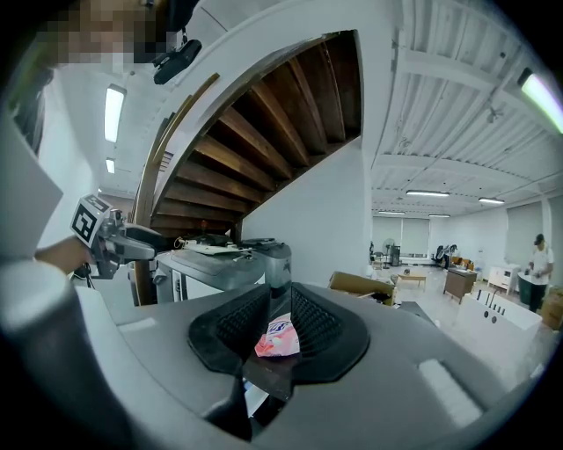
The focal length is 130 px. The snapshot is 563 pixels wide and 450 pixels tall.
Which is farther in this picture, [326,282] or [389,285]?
[326,282]

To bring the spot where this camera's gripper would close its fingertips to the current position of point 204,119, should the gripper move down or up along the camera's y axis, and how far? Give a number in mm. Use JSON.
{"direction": "up", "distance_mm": 712}

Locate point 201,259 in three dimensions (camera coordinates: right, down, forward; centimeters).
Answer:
(-43.0, 21.2, 63.9)

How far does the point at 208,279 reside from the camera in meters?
0.54

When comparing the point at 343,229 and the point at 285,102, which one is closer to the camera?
the point at 285,102

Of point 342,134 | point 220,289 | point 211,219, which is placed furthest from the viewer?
point 211,219

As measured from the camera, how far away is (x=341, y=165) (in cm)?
147.5

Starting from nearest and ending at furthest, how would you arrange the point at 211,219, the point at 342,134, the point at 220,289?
1. the point at 220,289
2. the point at 342,134
3. the point at 211,219

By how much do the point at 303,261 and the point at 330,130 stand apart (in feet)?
5.18

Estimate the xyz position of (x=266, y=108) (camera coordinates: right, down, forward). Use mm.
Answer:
(-100, -772, 749)

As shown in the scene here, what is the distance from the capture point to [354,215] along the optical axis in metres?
1.42

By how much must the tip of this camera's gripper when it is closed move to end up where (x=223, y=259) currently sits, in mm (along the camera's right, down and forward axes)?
(-310, 162, 573)

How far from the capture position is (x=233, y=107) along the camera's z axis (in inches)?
29.20

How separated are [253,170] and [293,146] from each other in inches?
18.60

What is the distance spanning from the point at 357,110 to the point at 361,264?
170.0 cm

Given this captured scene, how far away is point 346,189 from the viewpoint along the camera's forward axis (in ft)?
4.79

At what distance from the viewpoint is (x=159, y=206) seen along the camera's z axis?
100.0 centimetres

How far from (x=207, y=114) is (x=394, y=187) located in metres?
4.11

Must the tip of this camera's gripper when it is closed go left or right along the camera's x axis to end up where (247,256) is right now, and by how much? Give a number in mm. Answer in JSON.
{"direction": "left", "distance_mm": 196}

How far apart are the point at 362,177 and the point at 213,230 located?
2216mm

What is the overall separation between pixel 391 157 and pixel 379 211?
3132 mm

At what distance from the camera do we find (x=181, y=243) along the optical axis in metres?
1.42

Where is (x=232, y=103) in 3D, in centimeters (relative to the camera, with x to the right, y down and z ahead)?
(-28.8, -69.2, 60.2)

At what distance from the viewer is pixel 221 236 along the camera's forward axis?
175.0 centimetres

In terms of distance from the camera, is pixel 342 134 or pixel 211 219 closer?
pixel 342 134

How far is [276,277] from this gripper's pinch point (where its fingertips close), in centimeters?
118.7

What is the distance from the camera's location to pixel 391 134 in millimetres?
1259
